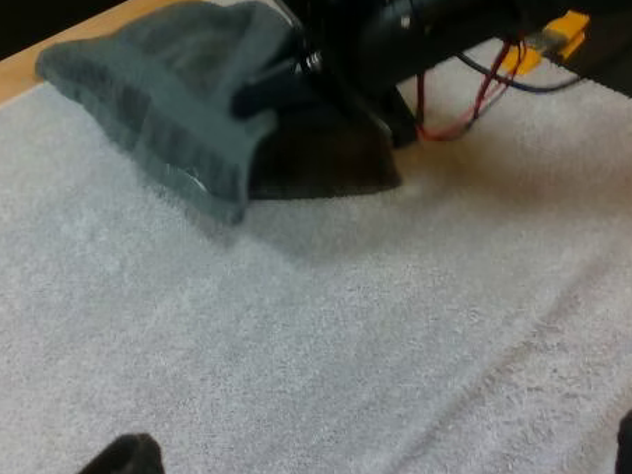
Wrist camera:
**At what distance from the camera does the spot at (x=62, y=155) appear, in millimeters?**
554 mm

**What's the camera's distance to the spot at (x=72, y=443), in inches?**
16.4 in

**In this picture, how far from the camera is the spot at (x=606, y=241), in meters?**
0.529 m

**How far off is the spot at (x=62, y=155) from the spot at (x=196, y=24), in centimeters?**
13.0 cm

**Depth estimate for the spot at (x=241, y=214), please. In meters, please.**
0.528 m

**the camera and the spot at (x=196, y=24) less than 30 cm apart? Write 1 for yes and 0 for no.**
0

